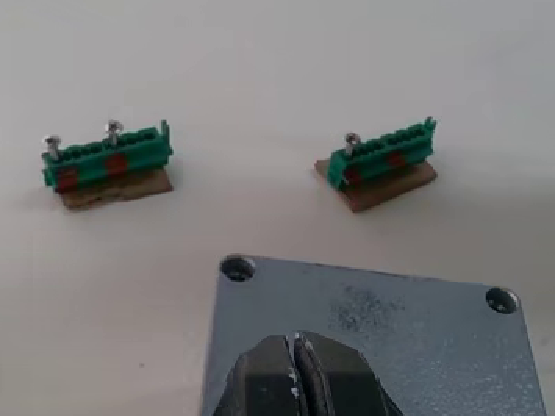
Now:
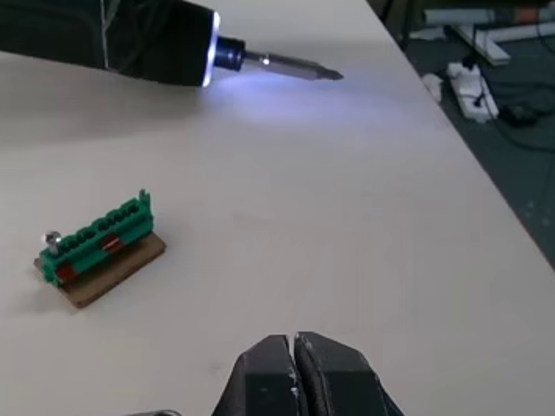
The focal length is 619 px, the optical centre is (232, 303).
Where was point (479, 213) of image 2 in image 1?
out of view
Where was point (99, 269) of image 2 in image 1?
[377, 181]
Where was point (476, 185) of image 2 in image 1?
out of view
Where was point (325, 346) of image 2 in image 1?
on the gripper
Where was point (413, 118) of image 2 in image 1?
out of view
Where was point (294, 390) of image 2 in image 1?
on the gripper
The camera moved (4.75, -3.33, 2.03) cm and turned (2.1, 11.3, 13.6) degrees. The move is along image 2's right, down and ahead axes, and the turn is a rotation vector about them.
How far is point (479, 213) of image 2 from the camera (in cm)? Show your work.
In image 1: out of view, so can't triangulate
Depth by eye: about 27.4 cm
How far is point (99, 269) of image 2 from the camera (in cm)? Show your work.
In image 1: (377, 181)
Lens distortion: small
Corrected for the turn = (377, 181) rotated by (-2.1, -11.3, -13.6) degrees = (224, 191)
Disparity in x = 224 - 99 = 125 px
Pixels from centre = 224 - 232 = -8 px
Depth = (focal length * move right - pixels from centre * move ahead) / disparity = (619 * 4.75 - (-8) * 2.03) / 125 = (2940.25 - (-16.24)) / 125 = 2956.49 / 125 = 23.7 cm
